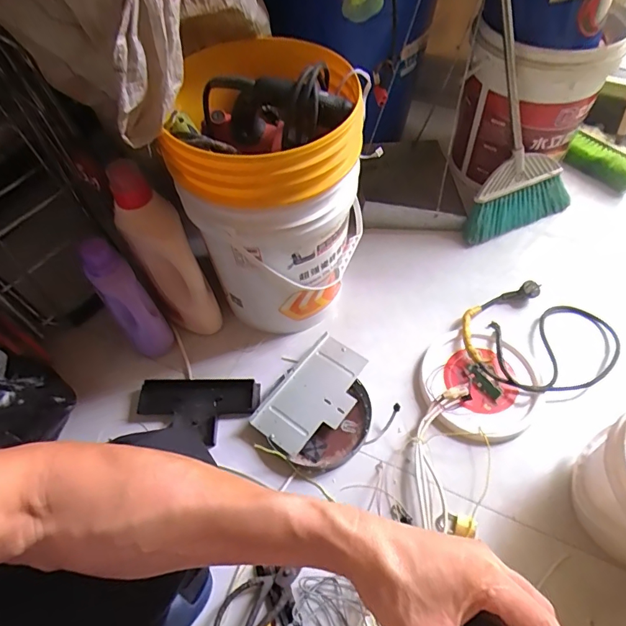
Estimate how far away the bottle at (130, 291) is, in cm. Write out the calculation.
Edge pixels: (86, 239), (164, 354)
Real span ≈ 26.7 cm
Apparent span = √((164 − 86)² + (354 − 239)²) = 139 px
Focal length ≈ 460 px
Distance from the camera = focal length × real span ÷ apparent span = 460 × 26.7 ÷ 139 = 88.4 cm
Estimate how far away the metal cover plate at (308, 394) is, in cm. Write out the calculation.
Edge pixels: (355, 351), (273, 443)
Real span ≈ 23.5 cm
Apparent span = √((355 − 273)² + (443 − 351)²) = 123 px
Distance from the camera = focal length × real span ÷ apparent span = 460 × 23.5 ÷ 123 = 87.9 cm
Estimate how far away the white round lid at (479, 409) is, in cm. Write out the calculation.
Edge pixels: (418, 379), (542, 379)
Real span ≈ 23.8 cm
Apparent span = 542 − 418 = 124 px
Distance from the camera = focal length × real span ÷ apparent span = 460 × 23.8 ÷ 124 = 88.3 cm
